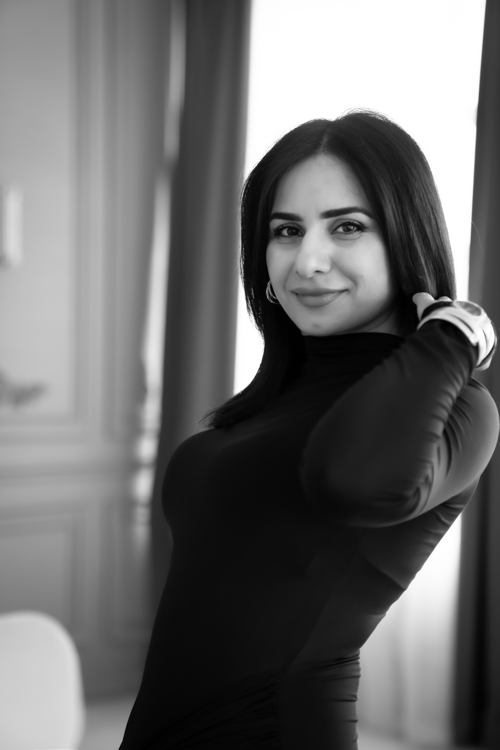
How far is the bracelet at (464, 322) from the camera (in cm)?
145.0
